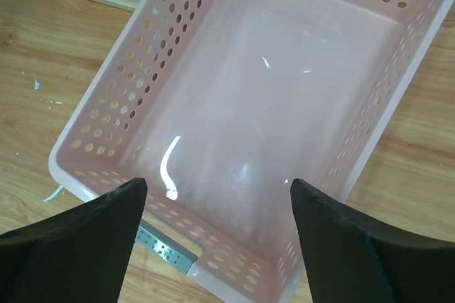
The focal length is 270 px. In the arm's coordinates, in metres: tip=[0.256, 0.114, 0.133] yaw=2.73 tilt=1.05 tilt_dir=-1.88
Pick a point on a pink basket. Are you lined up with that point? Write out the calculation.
Pink basket: pixel (241, 98)
Going straight down, the gripper lands at: (244, 191)
Error right in the image ≈ -0.001 m
Error up in the image ≈ 0.095 m
Image right, in the arm's axes = (cos(yaw), sin(yaw)) = (cos(2.73), sin(2.73)) = (-0.916, 0.400)
Image up, in the arm's axes = (-sin(yaw), cos(yaw)) = (-0.400, -0.916)
Move = error right · image right + error up · image up = -0.001 · (-0.916, 0.400) + 0.095 · (-0.400, -0.916) = (-0.037, -0.087) m
Target = tip + move = (0.256, 0.114) + (-0.037, -0.087) = (0.219, 0.027) m
Distance to move = √((-0.037)² + (-0.087)²) = 0.095 m
Lined up (within 0.02 m)? 0.095 ≥ 0.02, so no
